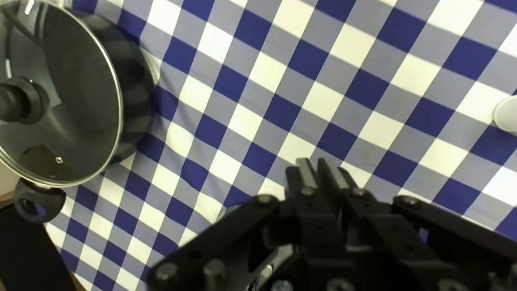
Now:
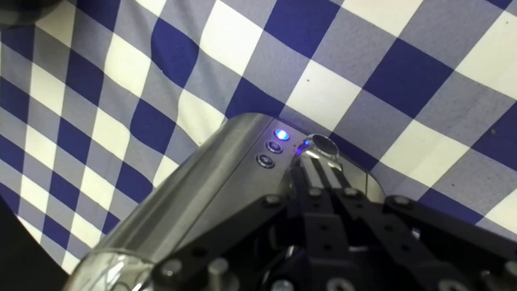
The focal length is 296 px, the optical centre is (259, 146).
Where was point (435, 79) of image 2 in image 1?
hidden
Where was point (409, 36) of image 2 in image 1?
hidden
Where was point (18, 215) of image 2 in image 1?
[75, 272]
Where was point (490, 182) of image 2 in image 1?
hidden
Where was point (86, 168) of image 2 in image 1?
[132, 237]
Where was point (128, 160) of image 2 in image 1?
[162, 231]
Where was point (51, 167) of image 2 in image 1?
[107, 238]
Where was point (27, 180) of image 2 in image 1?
[87, 247]
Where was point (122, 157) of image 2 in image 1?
[158, 230]
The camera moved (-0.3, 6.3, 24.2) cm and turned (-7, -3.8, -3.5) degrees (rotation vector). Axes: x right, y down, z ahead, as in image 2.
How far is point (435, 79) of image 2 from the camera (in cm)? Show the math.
In image 1: hidden, so can't triangulate
Estimated depth ≈ 21.1 cm
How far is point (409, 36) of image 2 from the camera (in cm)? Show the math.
In image 1: hidden, so can't triangulate
Estimated depth ≈ 20.7 cm
